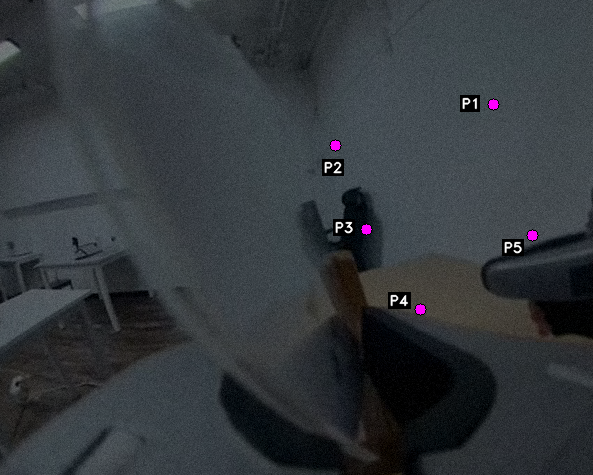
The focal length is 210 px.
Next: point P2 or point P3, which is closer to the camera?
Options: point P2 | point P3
point P3
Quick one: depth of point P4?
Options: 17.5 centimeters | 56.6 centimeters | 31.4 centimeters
56.6 centimeters
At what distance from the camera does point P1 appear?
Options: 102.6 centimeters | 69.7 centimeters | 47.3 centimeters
47.3 centimeters
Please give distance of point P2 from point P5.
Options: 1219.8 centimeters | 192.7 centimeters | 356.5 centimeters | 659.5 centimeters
192.7 centimeters
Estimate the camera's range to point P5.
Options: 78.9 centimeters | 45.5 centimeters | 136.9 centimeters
45.5 centimeters
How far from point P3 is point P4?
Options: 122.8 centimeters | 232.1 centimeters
122.8 centimeters
